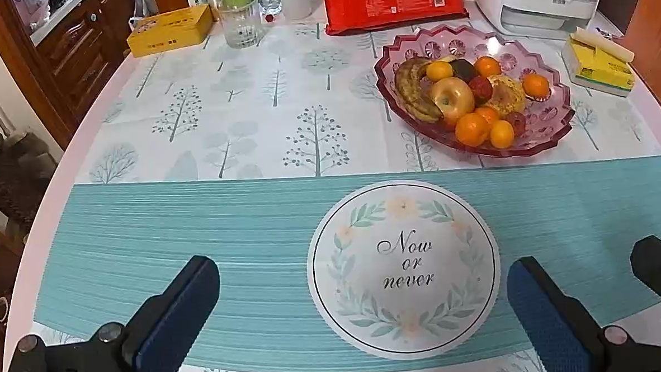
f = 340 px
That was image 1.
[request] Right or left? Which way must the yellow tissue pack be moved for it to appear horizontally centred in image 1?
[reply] right
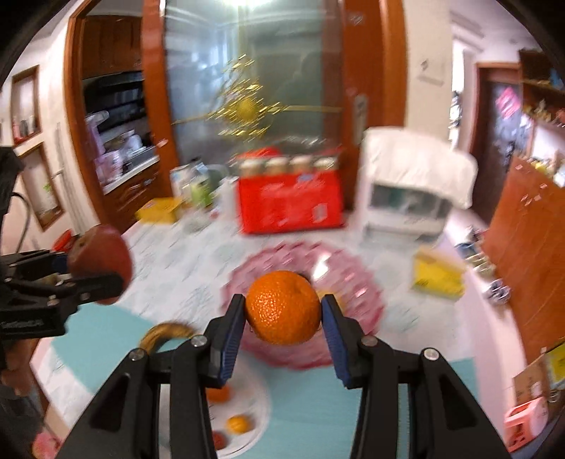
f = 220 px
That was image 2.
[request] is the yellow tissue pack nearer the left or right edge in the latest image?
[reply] right
